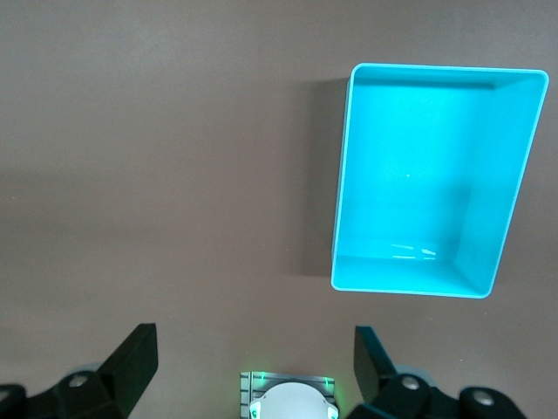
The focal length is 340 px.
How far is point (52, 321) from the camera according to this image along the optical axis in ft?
2.25

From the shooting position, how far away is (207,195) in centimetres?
58.4

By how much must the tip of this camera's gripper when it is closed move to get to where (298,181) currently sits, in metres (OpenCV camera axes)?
(0.040, -0.110, 0.404)

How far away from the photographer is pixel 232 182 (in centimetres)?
57.4

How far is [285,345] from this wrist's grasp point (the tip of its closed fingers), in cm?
55.1

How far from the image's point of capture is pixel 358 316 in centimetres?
64.4

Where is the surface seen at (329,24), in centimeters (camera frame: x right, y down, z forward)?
(7.0, -27.3, 49.2)

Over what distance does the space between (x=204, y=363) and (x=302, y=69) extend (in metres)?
0.60

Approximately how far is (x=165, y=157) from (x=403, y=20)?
0.42 m

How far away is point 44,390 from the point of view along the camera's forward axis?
0.74m

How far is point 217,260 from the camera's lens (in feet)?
2.04

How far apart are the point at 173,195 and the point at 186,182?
0.114ft

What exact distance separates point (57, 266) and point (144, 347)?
0.63m

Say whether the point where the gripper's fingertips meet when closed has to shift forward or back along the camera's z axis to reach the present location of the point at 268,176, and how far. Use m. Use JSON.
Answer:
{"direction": "forward", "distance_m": 0.404}

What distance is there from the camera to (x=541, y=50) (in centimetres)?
48.8

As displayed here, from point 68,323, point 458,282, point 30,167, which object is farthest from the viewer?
point 68,323

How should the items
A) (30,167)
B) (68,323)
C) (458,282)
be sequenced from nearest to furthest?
(458,282)
(30,167)
(68,323)

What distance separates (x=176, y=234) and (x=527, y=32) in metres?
0.63

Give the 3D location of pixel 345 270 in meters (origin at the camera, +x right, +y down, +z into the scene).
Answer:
(0.107, 0.098, 0.560)

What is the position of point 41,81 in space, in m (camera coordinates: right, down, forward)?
(-0.385, -0.208, 0.537)

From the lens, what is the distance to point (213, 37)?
505mm

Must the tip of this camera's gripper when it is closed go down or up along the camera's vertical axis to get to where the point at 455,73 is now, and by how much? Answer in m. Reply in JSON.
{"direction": "up", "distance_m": 0.239}

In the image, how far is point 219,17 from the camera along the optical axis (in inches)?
19.52

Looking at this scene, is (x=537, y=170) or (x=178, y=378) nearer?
(x=537, y=170)

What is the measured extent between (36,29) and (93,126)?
0.16 metres

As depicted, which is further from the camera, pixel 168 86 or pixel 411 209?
pixel 411 209
